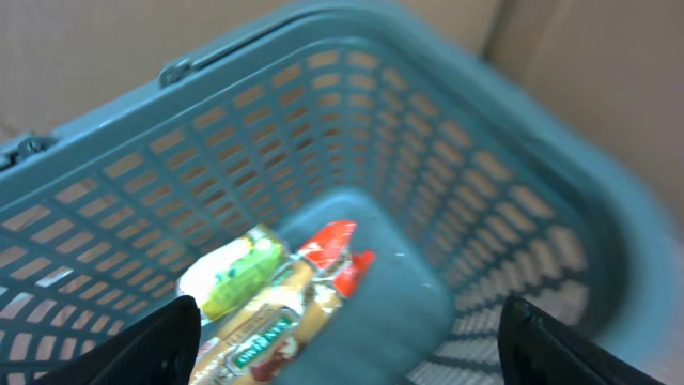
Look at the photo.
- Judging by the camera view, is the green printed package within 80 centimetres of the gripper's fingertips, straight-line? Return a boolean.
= True
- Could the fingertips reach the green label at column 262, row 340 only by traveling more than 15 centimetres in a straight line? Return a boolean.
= True
